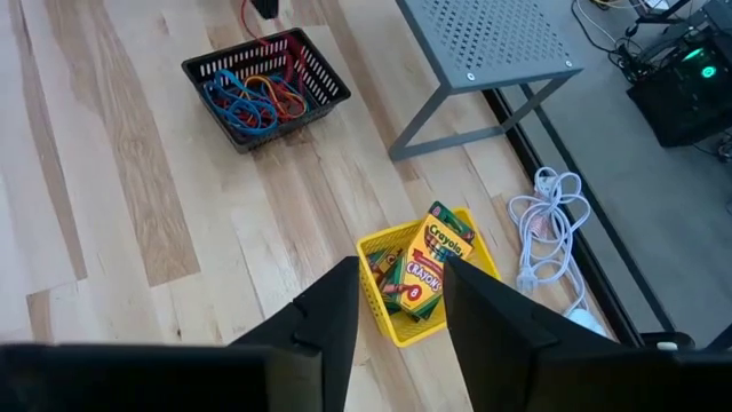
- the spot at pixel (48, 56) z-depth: 39 centimeters
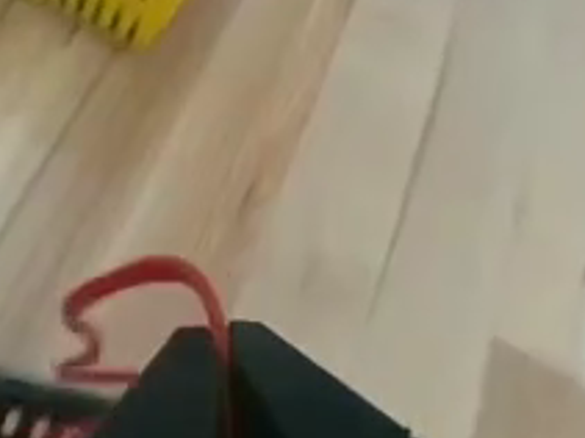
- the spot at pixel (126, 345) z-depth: 27 centimeters
